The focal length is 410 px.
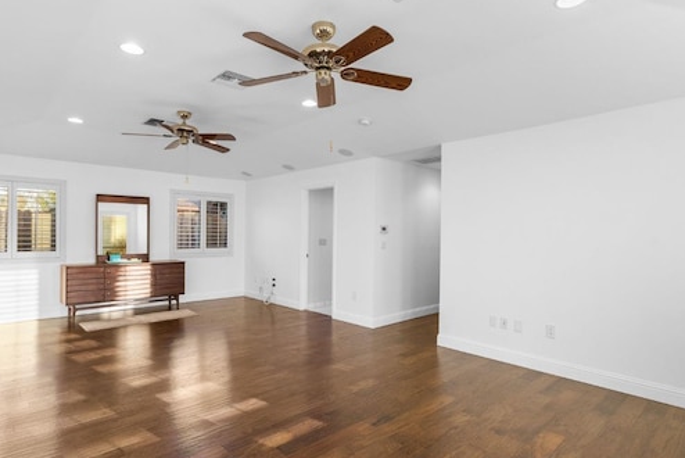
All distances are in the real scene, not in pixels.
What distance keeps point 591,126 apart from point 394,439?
337 cm

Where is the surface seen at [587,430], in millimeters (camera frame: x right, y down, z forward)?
(1767, 1459, 2990)

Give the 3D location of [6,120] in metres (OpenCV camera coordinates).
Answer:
(-3.97, -1.28, 4.75)

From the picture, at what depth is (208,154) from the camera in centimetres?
694

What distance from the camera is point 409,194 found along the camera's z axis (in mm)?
6623

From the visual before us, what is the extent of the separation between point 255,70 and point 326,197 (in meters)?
4.43

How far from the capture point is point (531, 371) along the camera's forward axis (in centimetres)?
427

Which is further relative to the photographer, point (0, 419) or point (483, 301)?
point (483, 301)

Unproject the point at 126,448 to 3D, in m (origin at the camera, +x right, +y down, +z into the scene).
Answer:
(-1.39, 1.42, 2.59)

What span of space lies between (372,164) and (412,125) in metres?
1.37

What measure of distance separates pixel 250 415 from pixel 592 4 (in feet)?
11.9

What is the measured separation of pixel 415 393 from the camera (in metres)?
3.60

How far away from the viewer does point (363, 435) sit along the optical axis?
9.30 feet

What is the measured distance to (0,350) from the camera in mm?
4662

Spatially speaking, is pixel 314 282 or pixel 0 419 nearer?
pixel 0 419

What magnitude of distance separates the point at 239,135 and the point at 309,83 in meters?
2.19

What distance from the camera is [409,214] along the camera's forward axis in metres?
6.61

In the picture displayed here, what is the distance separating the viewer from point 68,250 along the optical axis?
6659 mm

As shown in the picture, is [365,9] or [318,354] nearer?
[365,9]

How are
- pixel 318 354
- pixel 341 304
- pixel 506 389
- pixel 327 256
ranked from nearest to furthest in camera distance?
pixel 506 389
pixel 318 354
pixel 341 304
pixel 327 256

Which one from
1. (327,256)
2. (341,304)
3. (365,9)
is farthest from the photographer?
(327,256)

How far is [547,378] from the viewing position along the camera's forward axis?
4.08 meters

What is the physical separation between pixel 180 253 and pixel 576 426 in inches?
276
